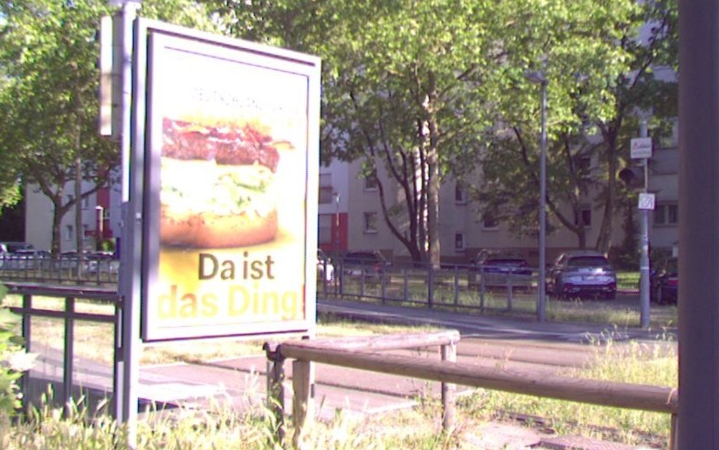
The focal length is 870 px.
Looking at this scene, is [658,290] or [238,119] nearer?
[238,119]

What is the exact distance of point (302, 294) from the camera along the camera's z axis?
6.23 meters

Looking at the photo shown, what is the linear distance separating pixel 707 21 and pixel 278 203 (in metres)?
4.32

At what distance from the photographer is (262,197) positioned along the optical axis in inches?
237

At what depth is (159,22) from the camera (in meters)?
5.55

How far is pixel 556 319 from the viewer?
1652 centimetres

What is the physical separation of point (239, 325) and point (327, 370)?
4.19 m

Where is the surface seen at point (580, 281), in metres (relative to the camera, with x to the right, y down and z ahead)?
(6.52, 1.63, 25.21)

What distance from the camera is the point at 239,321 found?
588 centimetres

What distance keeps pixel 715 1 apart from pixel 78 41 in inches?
1174

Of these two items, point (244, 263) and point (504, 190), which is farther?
point (504, 190)

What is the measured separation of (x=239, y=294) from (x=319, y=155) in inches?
46.7

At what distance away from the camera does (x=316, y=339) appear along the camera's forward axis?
5.08m

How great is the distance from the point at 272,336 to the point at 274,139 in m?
1.32

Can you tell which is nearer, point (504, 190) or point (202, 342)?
point (202, 342)

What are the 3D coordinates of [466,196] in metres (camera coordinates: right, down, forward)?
(6.05, -1.54, 48.19)

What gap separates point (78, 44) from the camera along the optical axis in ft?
95.4

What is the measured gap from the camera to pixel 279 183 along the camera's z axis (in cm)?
616

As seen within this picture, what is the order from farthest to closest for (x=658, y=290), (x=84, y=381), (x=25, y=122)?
(x=25, y=122)
(x=658, y=290)
(x=84, y=381)

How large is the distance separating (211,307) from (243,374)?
4.42 metres

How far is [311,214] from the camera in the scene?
246 inches

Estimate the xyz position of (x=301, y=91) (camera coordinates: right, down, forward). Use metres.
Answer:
(-0.41, -0.93, 6.31)

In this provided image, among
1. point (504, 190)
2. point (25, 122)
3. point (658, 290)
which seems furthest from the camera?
point (504, 190)
